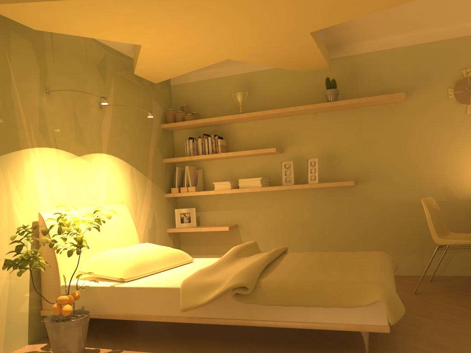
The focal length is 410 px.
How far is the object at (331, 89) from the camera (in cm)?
417.3
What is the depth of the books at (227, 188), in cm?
457.2
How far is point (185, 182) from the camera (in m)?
4.681
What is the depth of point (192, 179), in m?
4.679
